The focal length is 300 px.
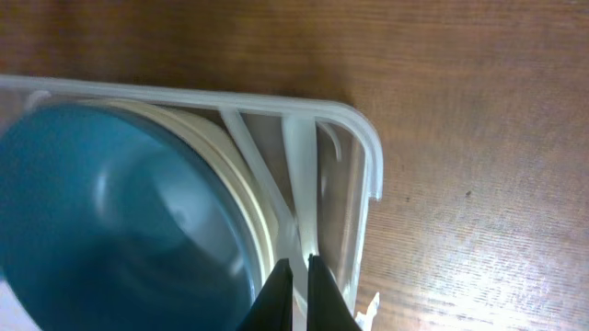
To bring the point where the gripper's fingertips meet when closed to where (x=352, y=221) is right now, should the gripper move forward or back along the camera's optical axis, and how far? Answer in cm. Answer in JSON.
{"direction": "forward", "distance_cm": 11.7}

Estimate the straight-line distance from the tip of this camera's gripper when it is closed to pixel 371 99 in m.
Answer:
0.13

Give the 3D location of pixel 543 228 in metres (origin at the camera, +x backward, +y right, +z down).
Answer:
(-0.181, 0.154, 0.039)

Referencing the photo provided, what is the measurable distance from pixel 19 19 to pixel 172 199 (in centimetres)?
18.8

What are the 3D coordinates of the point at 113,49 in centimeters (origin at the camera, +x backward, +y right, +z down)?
(-21.8, -13.2, -8.5)

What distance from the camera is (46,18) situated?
22.5 centimetres

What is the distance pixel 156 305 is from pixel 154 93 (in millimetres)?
154

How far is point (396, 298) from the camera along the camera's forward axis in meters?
0.22

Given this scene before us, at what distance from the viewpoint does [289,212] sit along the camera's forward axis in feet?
0.71

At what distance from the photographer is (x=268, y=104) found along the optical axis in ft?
0.64

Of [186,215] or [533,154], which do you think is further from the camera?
[186,215]

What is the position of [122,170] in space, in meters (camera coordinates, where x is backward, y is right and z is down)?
(-0.210, -0.120, 0.004)

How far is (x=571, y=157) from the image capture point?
6.57 inches

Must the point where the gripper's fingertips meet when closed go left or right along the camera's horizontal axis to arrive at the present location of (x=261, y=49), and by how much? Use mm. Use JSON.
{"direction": "left", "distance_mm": 19}

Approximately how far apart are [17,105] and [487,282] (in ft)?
1.30

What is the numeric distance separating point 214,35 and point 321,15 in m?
0.07

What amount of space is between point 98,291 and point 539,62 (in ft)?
1.01

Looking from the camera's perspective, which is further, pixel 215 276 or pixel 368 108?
pixel 215 276

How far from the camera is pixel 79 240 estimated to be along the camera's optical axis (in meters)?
0.20

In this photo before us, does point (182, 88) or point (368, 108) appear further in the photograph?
point (182, 88)

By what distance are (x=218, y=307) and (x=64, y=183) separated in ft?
0.43

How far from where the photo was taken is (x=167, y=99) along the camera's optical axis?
8.38 inches

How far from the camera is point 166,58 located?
0.689 ft

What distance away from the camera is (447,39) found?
0.17 meters

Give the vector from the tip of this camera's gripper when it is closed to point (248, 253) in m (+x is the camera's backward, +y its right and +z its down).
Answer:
(-0.046, -0.020, 0.007)
